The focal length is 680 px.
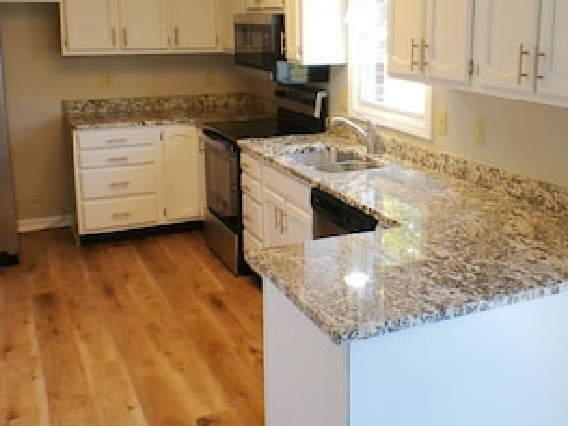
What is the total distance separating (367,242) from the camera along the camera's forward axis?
231 cm

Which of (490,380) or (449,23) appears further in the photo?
(449,23)

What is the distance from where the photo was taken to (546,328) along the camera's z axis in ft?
6.56

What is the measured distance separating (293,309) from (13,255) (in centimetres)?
330

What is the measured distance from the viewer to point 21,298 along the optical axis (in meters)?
4.24

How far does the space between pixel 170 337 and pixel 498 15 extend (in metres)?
2.33

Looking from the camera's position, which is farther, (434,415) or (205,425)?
(205,425)

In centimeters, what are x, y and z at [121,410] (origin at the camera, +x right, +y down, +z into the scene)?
(-67, 82, 304)

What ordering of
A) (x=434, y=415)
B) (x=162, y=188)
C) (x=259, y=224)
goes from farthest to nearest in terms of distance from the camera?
(x=162, y=188) → (x=259, y=224) → (x=434, y=415)

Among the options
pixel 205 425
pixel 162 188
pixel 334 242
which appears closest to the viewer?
pixel 334 242

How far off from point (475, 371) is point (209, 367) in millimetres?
1691

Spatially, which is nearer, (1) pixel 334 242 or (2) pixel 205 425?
(1) pixel 334 242

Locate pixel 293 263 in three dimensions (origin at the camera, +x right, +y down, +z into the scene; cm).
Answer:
(3, 15, 212)

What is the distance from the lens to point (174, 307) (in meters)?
4.02

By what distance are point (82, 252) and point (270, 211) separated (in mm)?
1845

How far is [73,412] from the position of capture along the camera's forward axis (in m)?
3.04

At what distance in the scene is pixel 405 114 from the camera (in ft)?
11.7

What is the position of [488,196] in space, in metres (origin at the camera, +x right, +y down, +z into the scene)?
(0.87, -0.07, 2.83)

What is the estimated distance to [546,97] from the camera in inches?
84.0

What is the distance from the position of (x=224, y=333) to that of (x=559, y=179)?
6.30 feet

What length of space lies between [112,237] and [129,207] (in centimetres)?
28

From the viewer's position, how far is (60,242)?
522 centimetres

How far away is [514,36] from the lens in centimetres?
221
